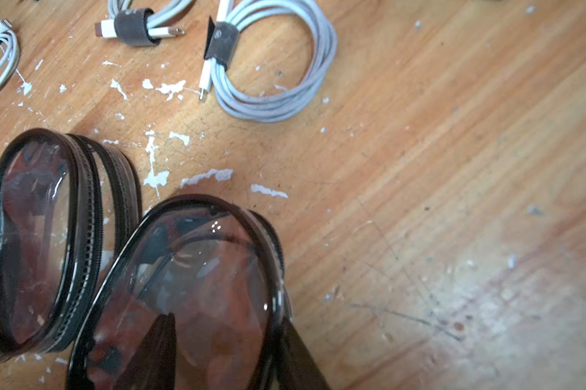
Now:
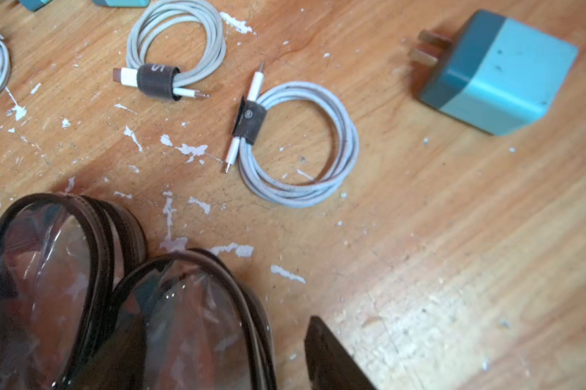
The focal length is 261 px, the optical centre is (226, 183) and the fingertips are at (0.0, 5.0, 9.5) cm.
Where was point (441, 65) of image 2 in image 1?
out of view
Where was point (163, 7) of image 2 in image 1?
out of view
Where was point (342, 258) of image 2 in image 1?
[327, 166]
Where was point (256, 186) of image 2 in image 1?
[230, 107]
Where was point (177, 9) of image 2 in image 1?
out of view
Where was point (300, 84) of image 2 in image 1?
out of view
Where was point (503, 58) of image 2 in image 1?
out of view
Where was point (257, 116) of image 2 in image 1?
[228, 36]
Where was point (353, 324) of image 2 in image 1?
[342, 234]
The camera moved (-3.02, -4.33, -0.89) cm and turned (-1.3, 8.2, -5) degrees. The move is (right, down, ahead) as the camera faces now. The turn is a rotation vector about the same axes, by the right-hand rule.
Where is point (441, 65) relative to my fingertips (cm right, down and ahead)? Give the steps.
Same point in image 1: out of view, so can't triangulate
Estimated depth ~ 13.1 cm
Right of the camera ~ 10.8 cm
Down from the camera ~ -5.6 cm
Offset = (right, down, depth) - fingertips = (10.8, -5.6, 13.1) - (0.0, 5.0, 9.5) = (10.8, -10.6, 3.6) cm
Is that point where the fingertips would close? no
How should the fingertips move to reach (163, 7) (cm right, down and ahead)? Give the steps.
Same point in image 1: out of view, so can't triangulate
Estimated depth ~ 18.3 cm
Right of the camera ~ -4.5 cm
Down from the camera ~ -11.6 cm
Offset = (right, down, depth) - fingertips = (-4.5, -11.6, 18.3) - (0.0, 5.0, 9.5) = (-4.5, -16.6, 8.8) cm
Is that point where the fingertips would close? no
